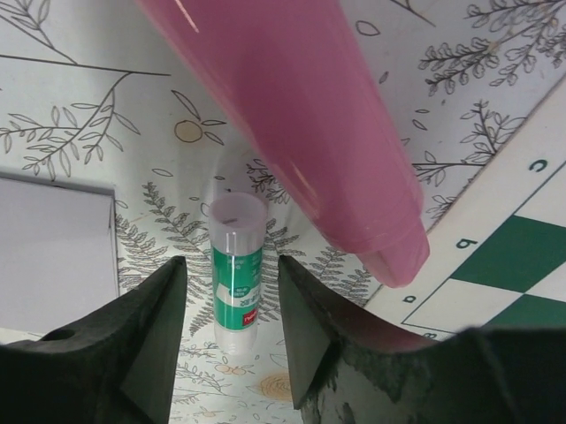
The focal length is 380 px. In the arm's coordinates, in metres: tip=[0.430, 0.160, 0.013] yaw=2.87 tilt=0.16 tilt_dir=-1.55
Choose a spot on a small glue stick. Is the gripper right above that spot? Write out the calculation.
Small glue stick: pixel (239, 208)
Going straight down, the gripper lands at: (231, 263)
Error right in the picture ≈ 0.003 m
Error up in the picture ≈ 0.031 m
Picture right, in the arm's axes = (cos(yaw), sin(yaw)) = (cos(2.87), sin(2.87)) = (-0.963, 0.268)
Picture up, in the arm's axes = (-sin(yaw), cos(yaw)) = (-0.268, -0.963)
Move = error right * picture right + error up * picture up = 0.003 * (-0.963, 0.268) + 0.031 * (-0.268, -0.963) = (-0.011, -0.029) m
Target = tip + move = (0.430, 0.160) + (-0.011, -0.029) = (0.419, 0.131) m
Length of the move = sqrt((-0.011)^2 + (-0.029)^2) = 0.031 m
Lined up (within 0.02 m)? 0.031 >= 0.02, so no
